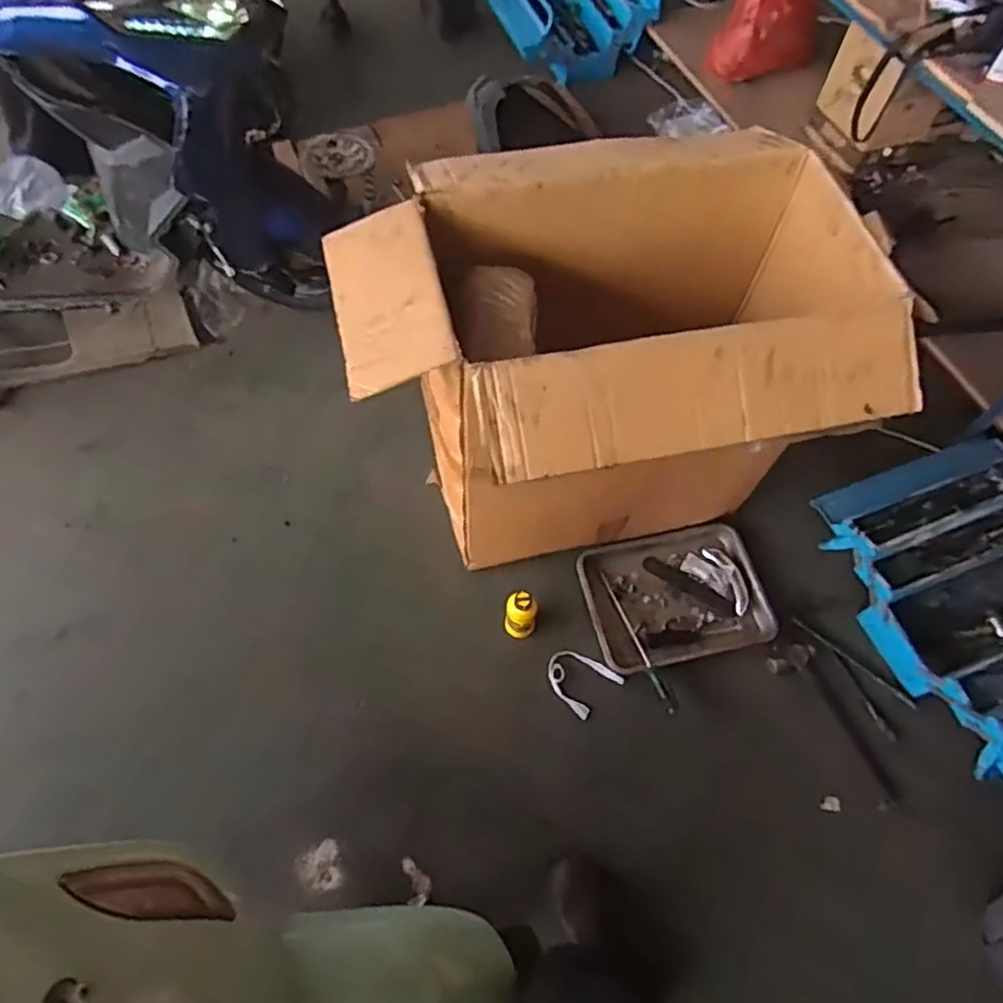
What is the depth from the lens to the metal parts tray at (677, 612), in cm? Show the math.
Edge pixels: (590, 619), (759, 579)
Actual size parallel to the image plane ≈ 38.6 cm
Size in pixels = √((759 - 590)² + (619 - 579)²) = 174 px
Focal length ≈ 680 px
Distance from the camera = focal length × actual size / size in pixels = 680 × 38.6 / 174 = 150.9 cm
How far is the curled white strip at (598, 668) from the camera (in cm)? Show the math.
Edge pixels: (547, 666), (591, 711)
Actual size parallel to the image plane ≈ 13.2 cm
Size in pixels = √((591 - 547)² + (711 - 666)²) = 63 px
Distance from the camera = focal length × actual size / size in pixels = 680 × 13.2 / 63 = 142.5 cm
